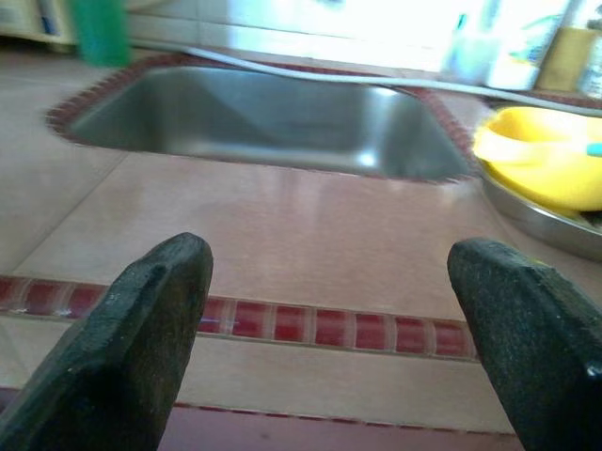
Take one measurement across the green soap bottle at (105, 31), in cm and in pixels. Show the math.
Real size: about 5.9 cm
Edges: (77, 35), (125, 29)
Size in pixels = sqrt((125 - 77)^2 + (35 - 29)^2) = 48 px
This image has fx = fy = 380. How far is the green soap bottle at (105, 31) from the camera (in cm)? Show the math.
Depth = focal length * real size / size in pixels = 380 * 5.9 / 48 = 46.7 cm
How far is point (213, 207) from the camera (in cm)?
25.5
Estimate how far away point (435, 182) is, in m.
0.318
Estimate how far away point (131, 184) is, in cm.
26.7
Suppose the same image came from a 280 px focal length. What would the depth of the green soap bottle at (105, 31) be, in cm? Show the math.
Depth = focal length * real size / size in pixels = 280 * 5.9 / 48 = 34.4 cm
